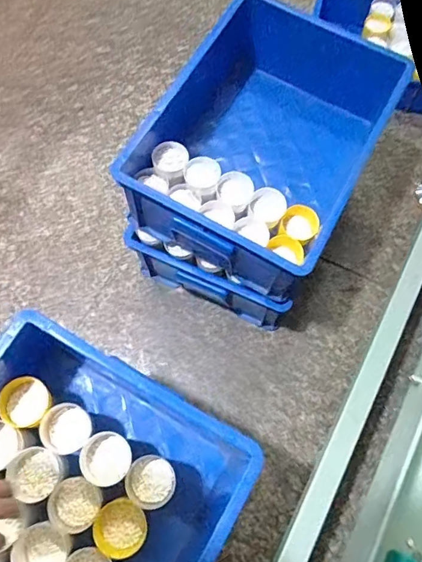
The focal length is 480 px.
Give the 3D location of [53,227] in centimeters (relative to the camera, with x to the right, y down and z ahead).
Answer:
(-36.5, -12.4, 109.6)

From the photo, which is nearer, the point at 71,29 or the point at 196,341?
the point at 196,341

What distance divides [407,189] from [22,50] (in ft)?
3.548

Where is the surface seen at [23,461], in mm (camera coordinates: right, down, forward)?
(-241, 231, 610)

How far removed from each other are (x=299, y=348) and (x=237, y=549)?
0.394 m

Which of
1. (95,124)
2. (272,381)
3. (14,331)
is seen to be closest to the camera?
(14,331)

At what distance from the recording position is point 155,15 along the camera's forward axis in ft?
4.282

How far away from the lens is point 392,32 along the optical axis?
120.8cm

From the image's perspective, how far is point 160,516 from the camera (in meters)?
0.696

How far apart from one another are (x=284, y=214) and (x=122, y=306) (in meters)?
0.424

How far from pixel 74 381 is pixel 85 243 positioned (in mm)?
447

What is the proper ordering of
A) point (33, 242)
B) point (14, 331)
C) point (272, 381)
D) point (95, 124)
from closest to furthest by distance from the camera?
1. point (14, 331)
2. point (272, 381)
3. point (33, 242)
4. point (95, 124)

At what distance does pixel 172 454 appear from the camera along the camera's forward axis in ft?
2.326

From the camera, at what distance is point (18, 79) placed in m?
1.238

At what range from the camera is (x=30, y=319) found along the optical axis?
59.8 cm

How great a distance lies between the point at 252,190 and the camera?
0.827 meters

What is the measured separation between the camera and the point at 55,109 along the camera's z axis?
3.943 ft

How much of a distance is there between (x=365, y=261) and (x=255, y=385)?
1.254ft

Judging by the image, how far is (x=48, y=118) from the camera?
1.191 m

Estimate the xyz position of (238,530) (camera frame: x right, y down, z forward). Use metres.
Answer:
(0.050, 0.457, 0.879)

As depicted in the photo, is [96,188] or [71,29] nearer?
[96,188]

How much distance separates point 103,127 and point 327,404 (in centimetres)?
84.1
